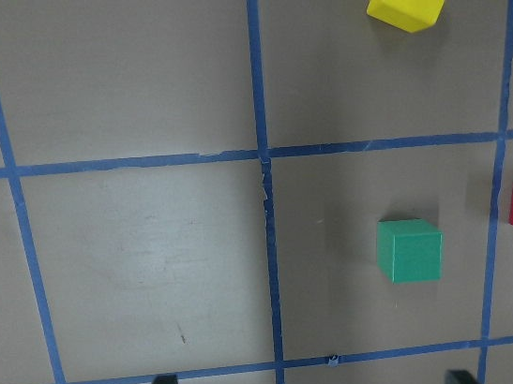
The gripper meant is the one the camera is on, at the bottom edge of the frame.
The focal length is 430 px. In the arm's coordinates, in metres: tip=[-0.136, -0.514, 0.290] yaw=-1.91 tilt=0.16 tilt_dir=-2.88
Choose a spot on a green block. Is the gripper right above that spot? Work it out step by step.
Green block: pixel (408, 243)
Going straight down, the gripper lands at: (261, 213)
Gap right in the picture ≈ 0.135 m
Gap up in the picture ≈ -0.024 m
Picture right, in the arm's axes = (cos(yaw), sin(yaw)) = (cos(-1.91), sin(-1.91)) = (-0.333, -0.943)
Picture up, in the arm's axes = (-sin(yaw), cos(yaw)) = (0.943, -0.333)
Move = gap right × picture right + gap up × picture up = 0.135 × (-0.333, -0.943) + (-0.024) × (0.943, -0.333) = (-0.068, -0.119) m
Target = tip + move = (-0.136, -0.514) + (-0.068, -0.119) = (-0.204, -0.633) m
Distance to move = √((-0.068)² + (-0.119)²) = 0.137 m
Lined up (within 0.02 m)? 0.137 ≥ 0.02, so no
